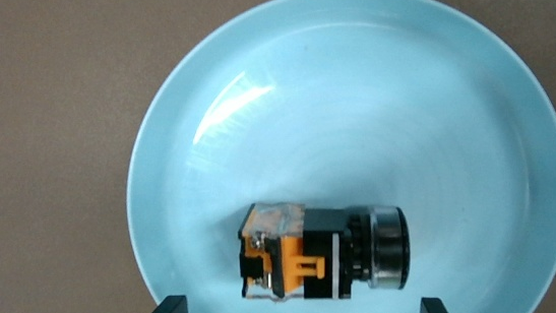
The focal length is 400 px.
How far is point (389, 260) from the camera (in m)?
0.156
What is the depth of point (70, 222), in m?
0.186
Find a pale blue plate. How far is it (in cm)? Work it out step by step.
Pixel: (335, 97)
Edges: (158, 300), (539, 85)
Apparent span = √((539 - 158)² + (300 - 85)²) = 437 px
True span ≈ 18.3 cm
Depth = focal length · true span / apparent span = 400 · 18.3 / 437 = 16.8 cm
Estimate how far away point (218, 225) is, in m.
0.180
